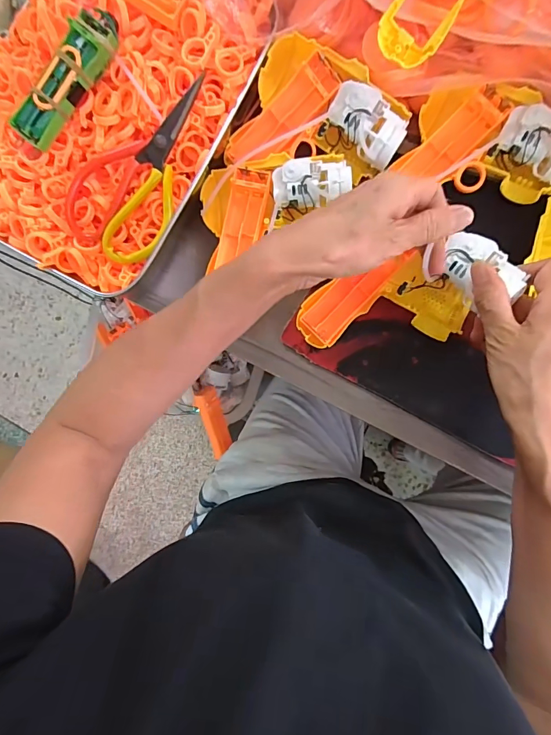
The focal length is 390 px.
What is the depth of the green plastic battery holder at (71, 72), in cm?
33.3
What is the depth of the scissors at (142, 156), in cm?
35.3
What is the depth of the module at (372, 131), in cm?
34.1
